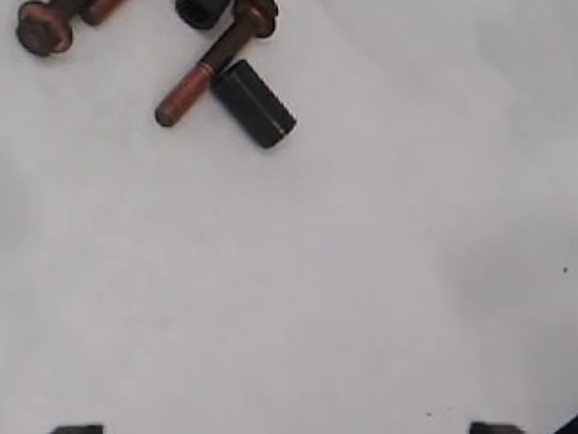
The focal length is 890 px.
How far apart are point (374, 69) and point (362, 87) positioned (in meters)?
0.01

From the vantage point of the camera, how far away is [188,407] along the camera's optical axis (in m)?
0.32

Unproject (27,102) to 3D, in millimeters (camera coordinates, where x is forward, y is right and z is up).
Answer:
(311, -91, 40)

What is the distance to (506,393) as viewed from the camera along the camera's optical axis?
424 mm

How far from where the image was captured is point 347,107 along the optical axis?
404mm

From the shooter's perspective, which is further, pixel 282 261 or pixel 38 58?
pixel 282 261

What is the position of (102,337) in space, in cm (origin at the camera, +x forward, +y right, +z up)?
(30.8, -6.5, -4.2)

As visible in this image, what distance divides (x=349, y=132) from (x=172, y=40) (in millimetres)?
92

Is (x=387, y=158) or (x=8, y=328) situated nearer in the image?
(x=8, y=328)

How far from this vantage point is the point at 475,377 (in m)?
0.41

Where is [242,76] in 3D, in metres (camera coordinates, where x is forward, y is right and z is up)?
(0.355, -0.018, 0.055)

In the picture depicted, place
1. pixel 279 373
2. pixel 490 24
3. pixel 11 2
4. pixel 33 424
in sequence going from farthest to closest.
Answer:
pixel 490 24 → pixel 279 373 → pixel 11 2 → pixel 33 424

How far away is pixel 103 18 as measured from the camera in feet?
1.10

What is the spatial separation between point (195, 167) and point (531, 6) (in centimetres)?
25.3

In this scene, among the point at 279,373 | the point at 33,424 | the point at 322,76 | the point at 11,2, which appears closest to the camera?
the point at 33,424

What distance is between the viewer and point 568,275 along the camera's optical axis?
1.550 feet

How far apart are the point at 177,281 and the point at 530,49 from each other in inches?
10.45

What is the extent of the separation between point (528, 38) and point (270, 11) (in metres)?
0.19

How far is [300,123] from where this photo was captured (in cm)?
38.5

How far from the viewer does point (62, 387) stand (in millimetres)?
295

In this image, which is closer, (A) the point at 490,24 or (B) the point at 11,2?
(B) the point at 11,2

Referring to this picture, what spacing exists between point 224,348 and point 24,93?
11.8 cm

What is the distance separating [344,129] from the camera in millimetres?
400
